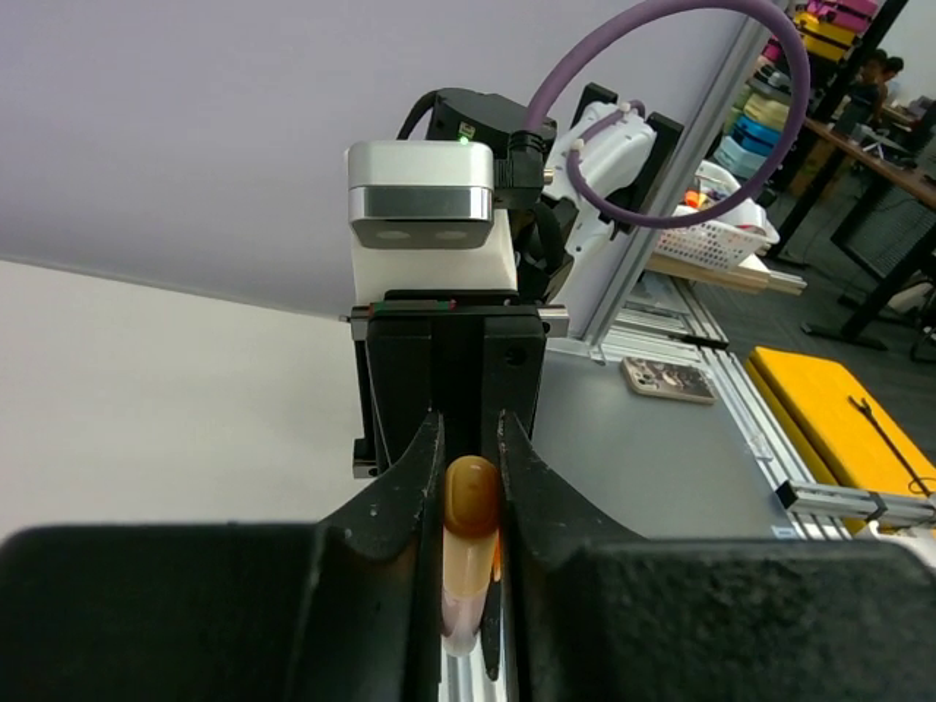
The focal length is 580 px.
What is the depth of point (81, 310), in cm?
65.6
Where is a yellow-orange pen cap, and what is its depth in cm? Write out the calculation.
Pixel: (473, 478)
Edge pixels: (472, 457), (472, 537)
Apparent size = 537 - 457 = 80 px
Real size: about 1.7 cm
Distance from the camera = focal length * real size / apparent size = 580 * 1.7 / 80 = 12.3 cm
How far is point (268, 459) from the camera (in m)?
0.58
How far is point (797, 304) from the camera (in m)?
3.44
